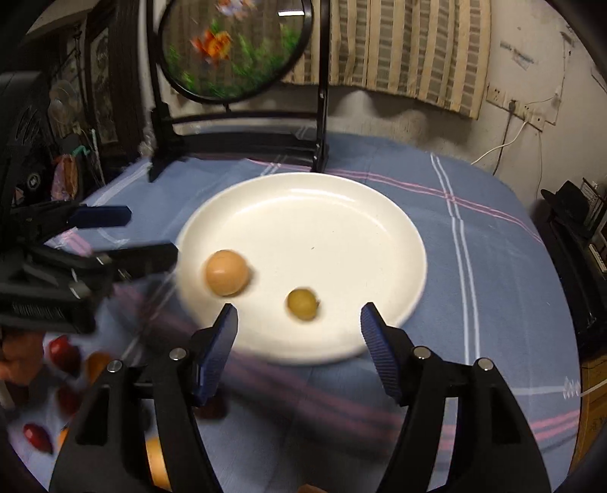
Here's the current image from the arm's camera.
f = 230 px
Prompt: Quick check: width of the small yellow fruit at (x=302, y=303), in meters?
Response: 0.026 meters.

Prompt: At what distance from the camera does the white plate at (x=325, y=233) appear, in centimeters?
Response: 26.9 centimeters.

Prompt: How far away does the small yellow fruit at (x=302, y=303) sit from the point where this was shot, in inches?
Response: 6.9 inches.

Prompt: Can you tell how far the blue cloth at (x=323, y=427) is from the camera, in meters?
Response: 0.129 meters.

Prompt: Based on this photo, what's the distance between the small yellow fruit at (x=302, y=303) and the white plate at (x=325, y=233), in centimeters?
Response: 11.4 centimeters.

